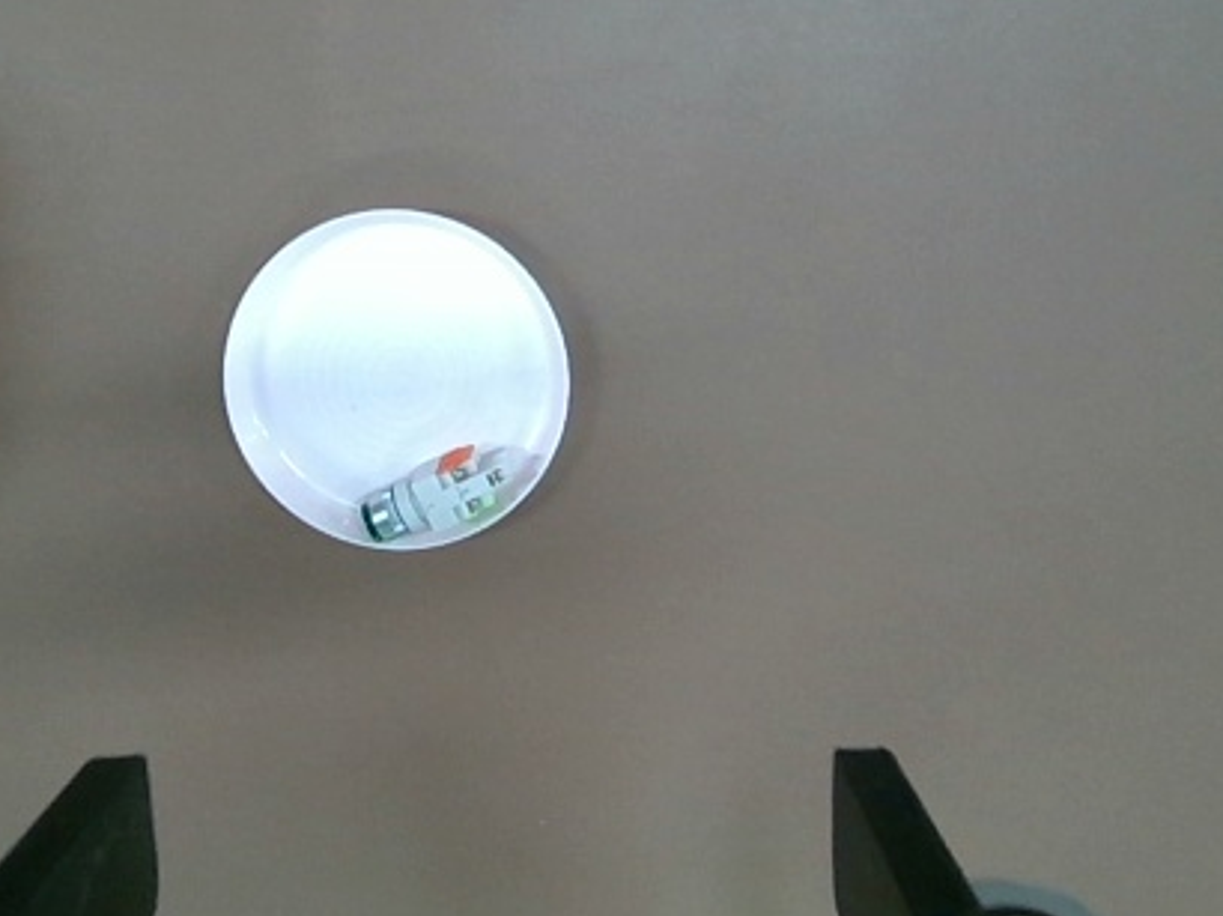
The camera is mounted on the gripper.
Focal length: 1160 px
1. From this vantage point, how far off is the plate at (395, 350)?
62.3 centimeters.
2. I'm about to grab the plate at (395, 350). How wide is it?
18.6 centimeters.
